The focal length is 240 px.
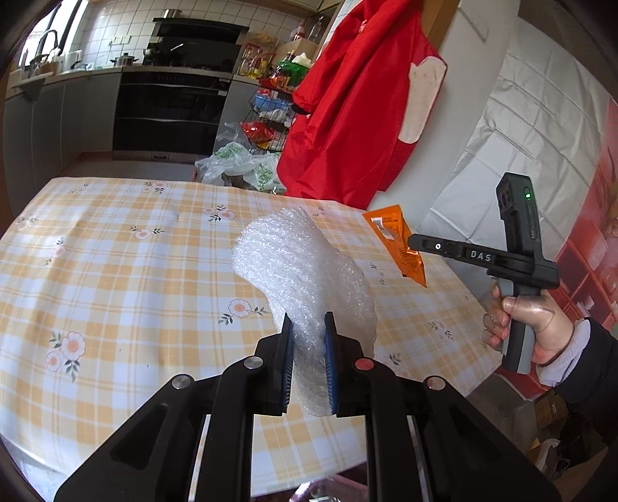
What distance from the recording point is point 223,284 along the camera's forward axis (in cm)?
33.3

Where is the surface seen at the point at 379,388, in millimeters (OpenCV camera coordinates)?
(23, 42, 65)

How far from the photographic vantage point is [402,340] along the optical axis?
1.224 ft

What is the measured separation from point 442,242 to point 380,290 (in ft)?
0.819

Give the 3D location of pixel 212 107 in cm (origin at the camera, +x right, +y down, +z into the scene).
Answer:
(-72.8, -114.2, 146.1)

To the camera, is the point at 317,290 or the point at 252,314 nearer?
the point at 317,290

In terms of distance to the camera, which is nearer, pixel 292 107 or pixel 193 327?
pixel 193 327

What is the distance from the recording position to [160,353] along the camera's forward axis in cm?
21.7

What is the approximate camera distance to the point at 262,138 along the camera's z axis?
1.263 m

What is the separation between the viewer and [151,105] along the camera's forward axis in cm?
123.9

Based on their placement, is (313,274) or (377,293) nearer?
(313,274)

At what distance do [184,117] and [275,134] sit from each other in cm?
84.7

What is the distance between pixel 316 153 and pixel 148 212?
43.5 cm

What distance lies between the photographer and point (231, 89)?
138.3cm

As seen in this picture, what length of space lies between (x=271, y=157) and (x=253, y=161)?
107mm

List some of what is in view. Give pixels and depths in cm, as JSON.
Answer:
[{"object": "worktop", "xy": [115, 270], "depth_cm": 26.4}]

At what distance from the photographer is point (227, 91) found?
55.32 inches

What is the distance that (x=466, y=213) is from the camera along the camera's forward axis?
761 millimetres
